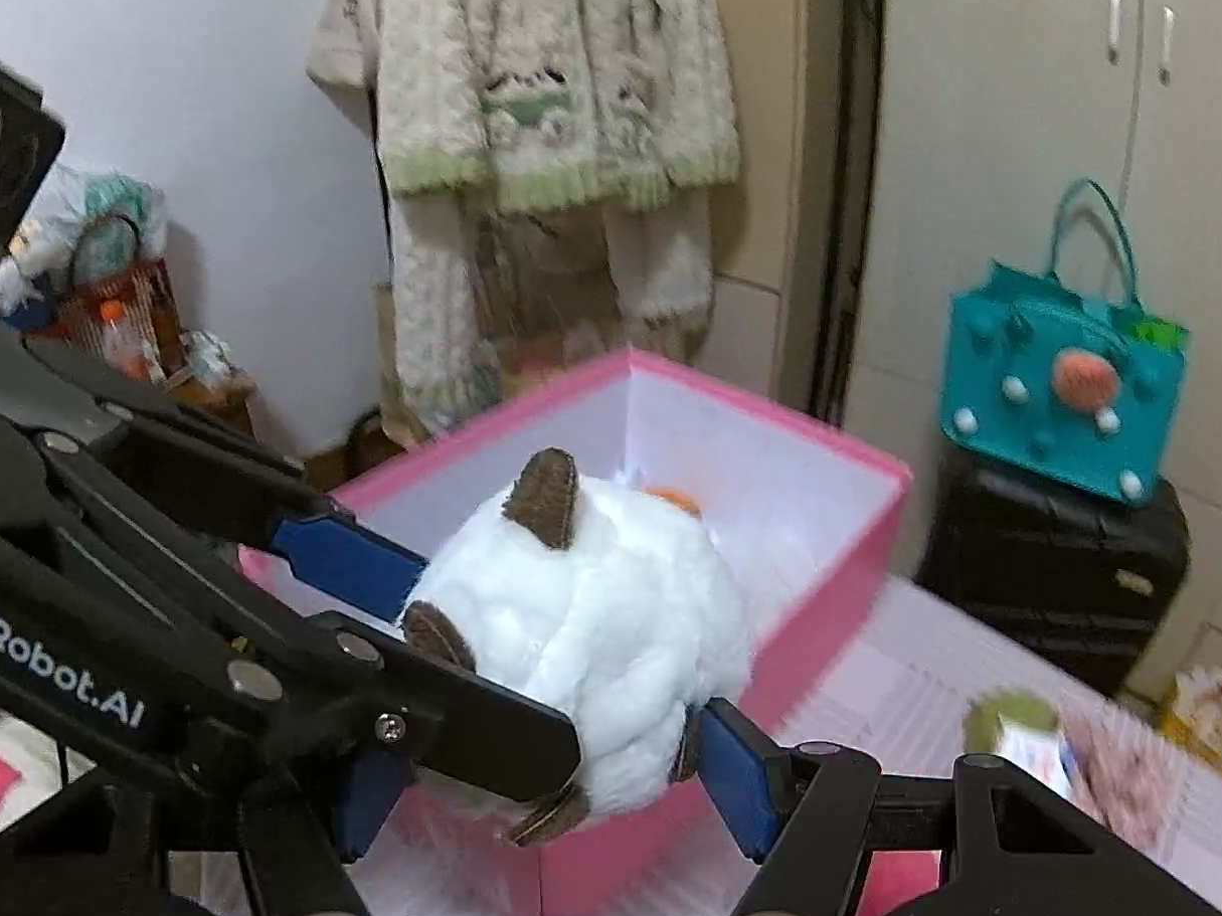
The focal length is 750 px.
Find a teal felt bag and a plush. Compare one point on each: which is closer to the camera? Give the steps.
Teal felt bag: pixel (1061, 383), depth ≈ 65.4 cm
Plush: pixel (591, 596), depth ≈ 14.2 cm
Compare the depths: 14.2 < 65.4
Closer: plush
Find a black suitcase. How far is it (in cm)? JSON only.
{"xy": [1077, 573], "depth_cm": 73.0}
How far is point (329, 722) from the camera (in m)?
0.09
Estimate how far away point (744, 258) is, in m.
1.17
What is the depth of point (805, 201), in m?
1.06
